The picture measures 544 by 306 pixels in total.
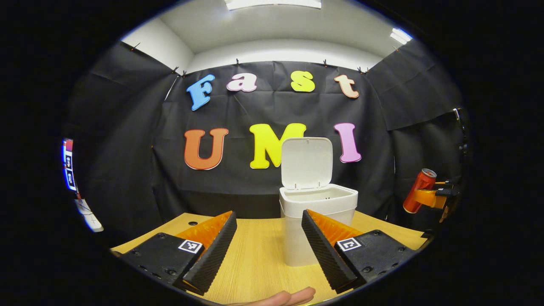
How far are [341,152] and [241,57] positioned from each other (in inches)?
47.04

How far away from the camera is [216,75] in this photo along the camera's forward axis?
0.789m

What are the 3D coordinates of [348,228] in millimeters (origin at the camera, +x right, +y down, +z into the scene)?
(65, 69, 86)

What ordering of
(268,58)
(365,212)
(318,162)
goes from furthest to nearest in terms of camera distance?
(268,58) > (365,212) > (318,162)

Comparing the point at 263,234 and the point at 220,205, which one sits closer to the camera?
the point at 263,234

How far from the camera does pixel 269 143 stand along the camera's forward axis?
0.773m

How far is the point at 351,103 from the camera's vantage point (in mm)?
821

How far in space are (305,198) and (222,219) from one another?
0.359 m

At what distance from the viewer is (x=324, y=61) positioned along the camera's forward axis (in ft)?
3.049

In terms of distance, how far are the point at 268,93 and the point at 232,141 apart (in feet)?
1.435

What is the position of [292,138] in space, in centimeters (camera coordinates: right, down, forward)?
(6.7, -6.7, 42.8)

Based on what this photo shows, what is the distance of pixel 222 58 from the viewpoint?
0.899 meters

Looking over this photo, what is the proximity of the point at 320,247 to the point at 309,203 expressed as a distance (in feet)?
0.645

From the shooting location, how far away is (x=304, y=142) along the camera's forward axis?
0.428m

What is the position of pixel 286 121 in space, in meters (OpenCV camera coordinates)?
(0.092, -0.251, 0.808)

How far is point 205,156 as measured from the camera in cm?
74.2

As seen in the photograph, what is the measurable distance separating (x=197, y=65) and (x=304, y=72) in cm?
99.1

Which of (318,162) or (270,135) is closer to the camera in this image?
(318,162)

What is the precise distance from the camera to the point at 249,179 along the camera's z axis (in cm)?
74.0

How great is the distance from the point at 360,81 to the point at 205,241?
1.366 metres

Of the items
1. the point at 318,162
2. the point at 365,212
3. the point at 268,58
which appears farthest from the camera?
the point at 268,58

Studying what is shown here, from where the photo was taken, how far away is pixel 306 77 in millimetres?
883

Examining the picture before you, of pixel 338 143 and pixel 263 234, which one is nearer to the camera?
pixel 263 234
